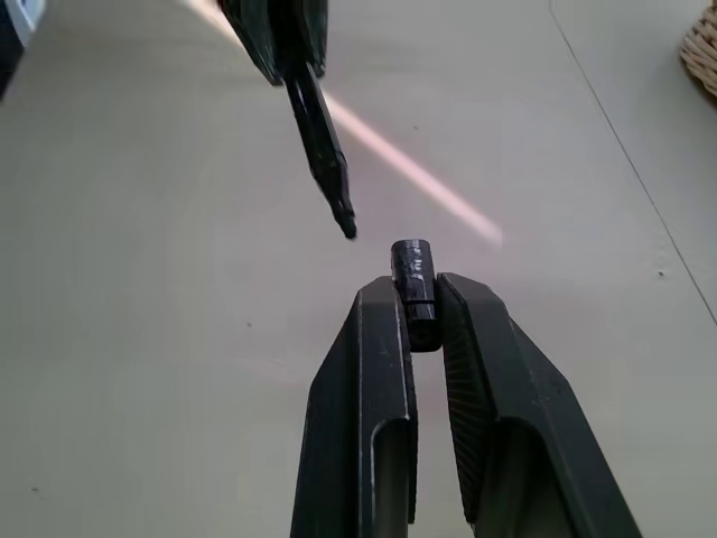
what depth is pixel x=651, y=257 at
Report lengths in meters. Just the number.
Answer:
0.262
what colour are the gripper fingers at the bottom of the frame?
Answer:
black
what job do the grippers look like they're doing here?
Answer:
capping or uncapping a marker
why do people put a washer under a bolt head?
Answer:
It spreads the clamping load over a wider area and protects the surface.
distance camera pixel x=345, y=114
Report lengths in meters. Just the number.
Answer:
0.272
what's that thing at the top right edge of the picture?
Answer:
It's part of a woven, wicker-looking item, likely a basket.
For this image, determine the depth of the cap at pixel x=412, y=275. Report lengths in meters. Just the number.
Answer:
0.104
